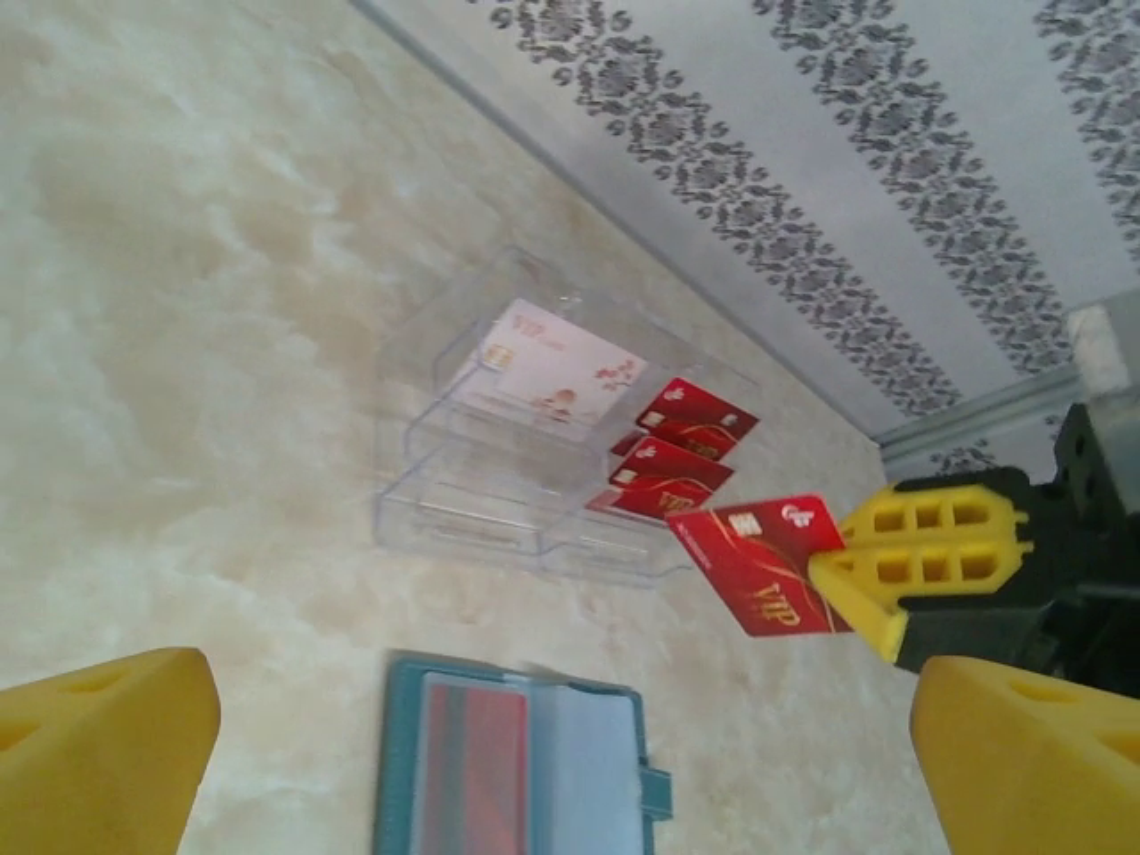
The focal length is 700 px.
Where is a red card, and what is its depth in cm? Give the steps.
Location: (686, 414)
Edge pixels: (684, 447), (711, 394)
Size in pixels = √((711 − 684)² + (447 − 394)²) = 59 px
Real size ≈ 3.5 cm
Depth = focal length × real size / size in pixels = 700 × 3.5 / 59 = 41.5 cm
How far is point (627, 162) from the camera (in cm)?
57.5
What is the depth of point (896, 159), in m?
0.575
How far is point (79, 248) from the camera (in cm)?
25.9
